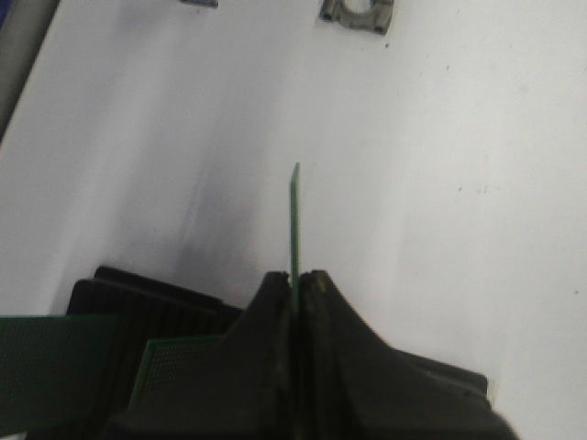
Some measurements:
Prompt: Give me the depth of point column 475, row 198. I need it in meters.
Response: 0.312 meters.

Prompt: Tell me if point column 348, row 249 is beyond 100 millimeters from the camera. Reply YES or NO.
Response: YES.

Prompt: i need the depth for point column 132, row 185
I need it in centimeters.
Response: 33.6 centimeters.

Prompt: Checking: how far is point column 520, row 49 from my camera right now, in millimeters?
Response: 336 millimeters.

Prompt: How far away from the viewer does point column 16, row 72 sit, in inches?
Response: 13.8 inches.

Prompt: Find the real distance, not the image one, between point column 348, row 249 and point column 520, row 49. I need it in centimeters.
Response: 19.7 centimeters.

